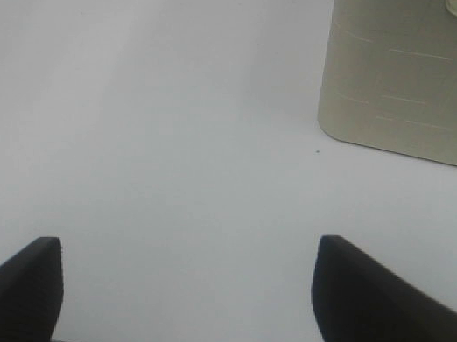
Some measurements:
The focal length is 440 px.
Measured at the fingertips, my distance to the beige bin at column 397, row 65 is 30.7 centimetres.
